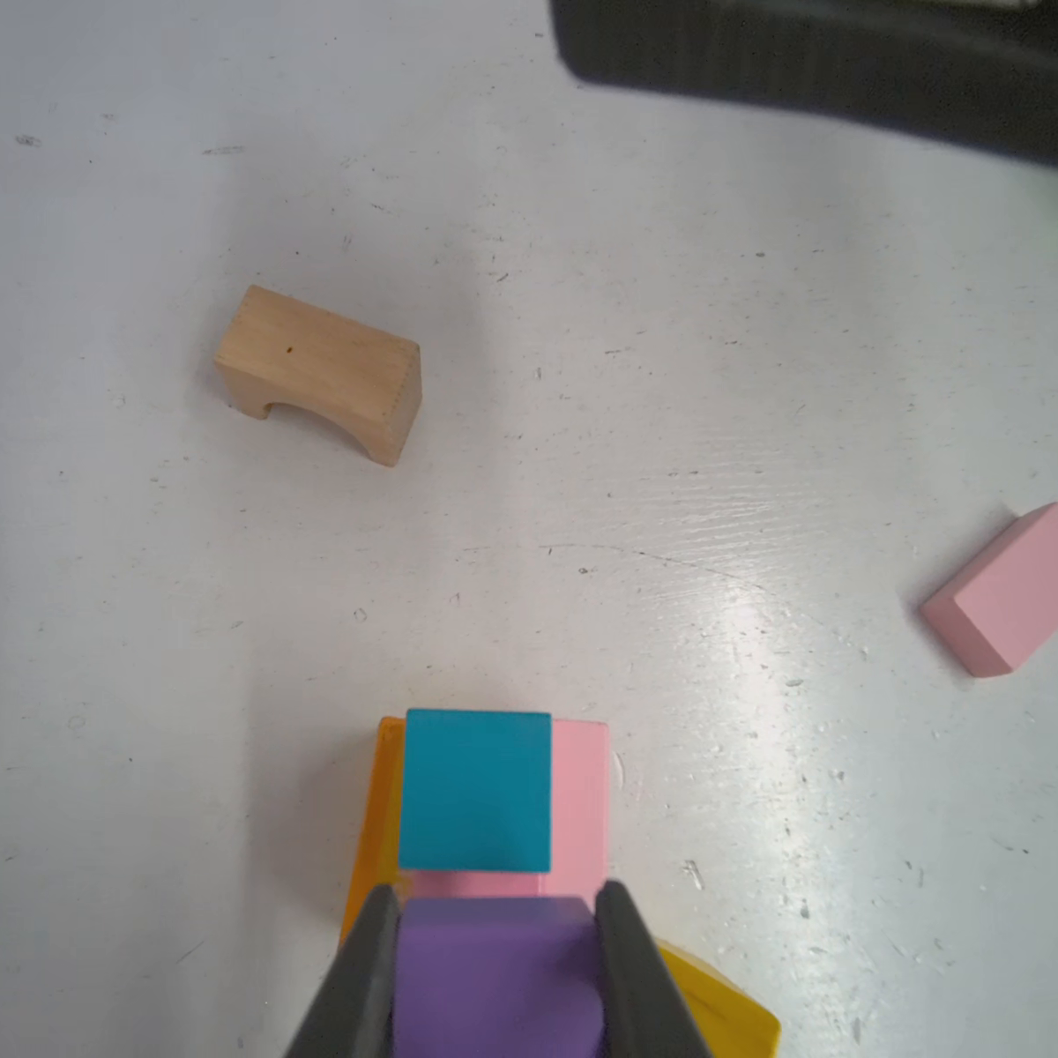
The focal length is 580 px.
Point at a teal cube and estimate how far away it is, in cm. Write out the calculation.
Location: (477, 758)
Edge pixels: (403, 789), (550, 792)
Size in the image = sqrt((550 - 403)^2 + (792 - 789)^2) = 147 px
Actual size: about 2.9 cm
Depth = focal length * actual size / size in the image = 580 * 2.9 / 147 = 11.4 cm
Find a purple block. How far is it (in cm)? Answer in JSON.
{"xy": [500, 960], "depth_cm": 8.6}
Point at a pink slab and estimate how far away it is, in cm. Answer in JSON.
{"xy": [1035, 575], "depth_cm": 20.3}
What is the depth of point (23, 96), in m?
0.247
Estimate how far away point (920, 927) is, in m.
0.185
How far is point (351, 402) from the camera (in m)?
0.187
